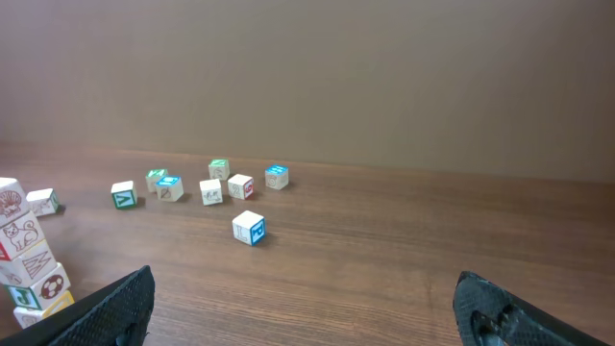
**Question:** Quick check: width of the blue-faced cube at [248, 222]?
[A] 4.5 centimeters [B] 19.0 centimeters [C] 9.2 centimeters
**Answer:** A

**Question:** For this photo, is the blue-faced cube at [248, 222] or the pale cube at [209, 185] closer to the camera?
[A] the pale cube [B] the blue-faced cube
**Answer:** B

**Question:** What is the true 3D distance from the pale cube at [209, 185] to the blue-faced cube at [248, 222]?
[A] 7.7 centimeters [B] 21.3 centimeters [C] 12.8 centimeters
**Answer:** C

